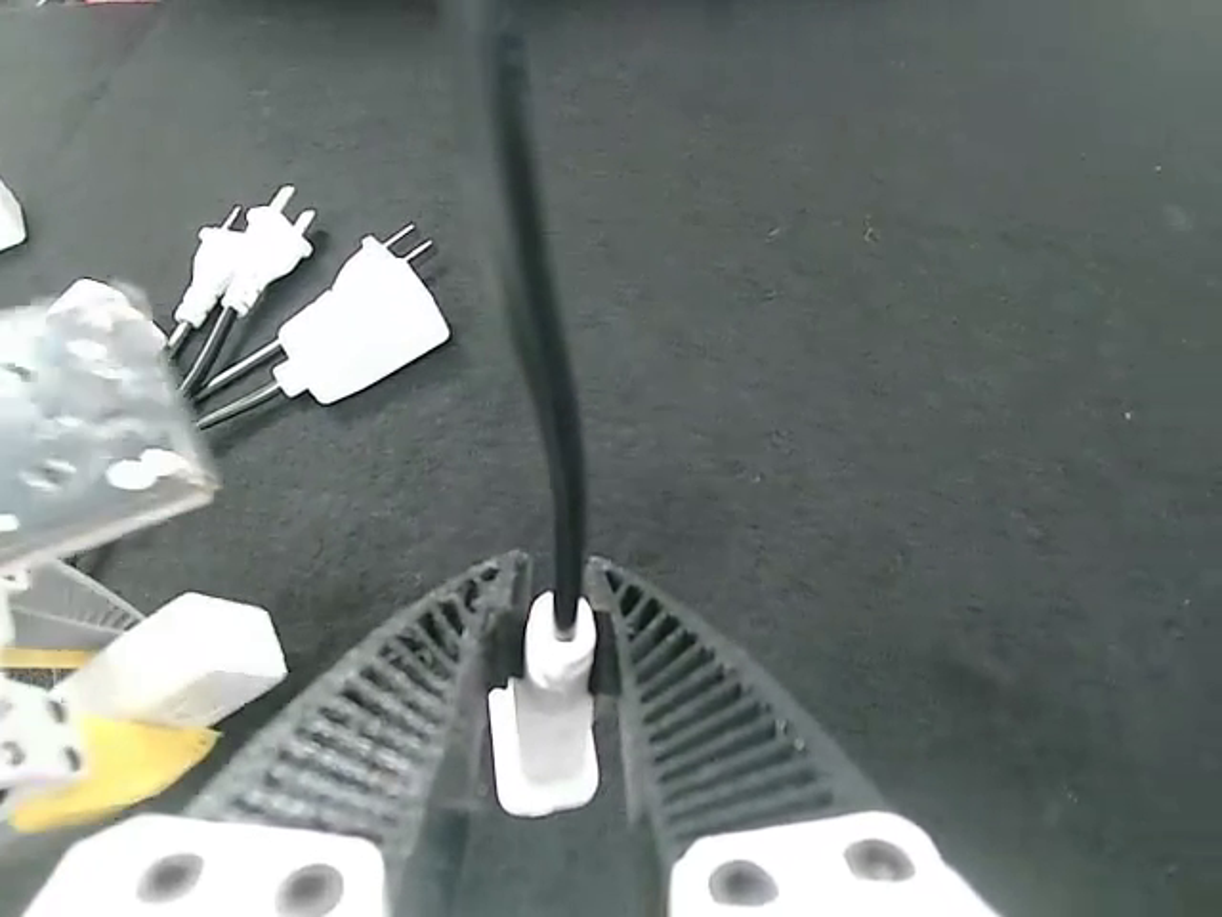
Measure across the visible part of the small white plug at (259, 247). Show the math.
True span ≈ 2.0 cm
Edges: (245, 231), (283, 274)
Span in pixels = sqrt((283 - 245)^2 + (274 - 231)^2) = 57 px
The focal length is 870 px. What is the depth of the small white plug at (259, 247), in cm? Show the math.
Depth = focal length * true span / span in pixels = 870 * 2.0 / 57 = 30.5 cm
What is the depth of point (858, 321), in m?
0.270
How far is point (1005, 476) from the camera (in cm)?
23.7
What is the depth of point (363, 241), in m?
0.314
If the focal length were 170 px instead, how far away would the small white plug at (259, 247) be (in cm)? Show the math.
Depth = focal length * true span / span in pixels = 170 * 2.0 / 57 = 6.0 cm
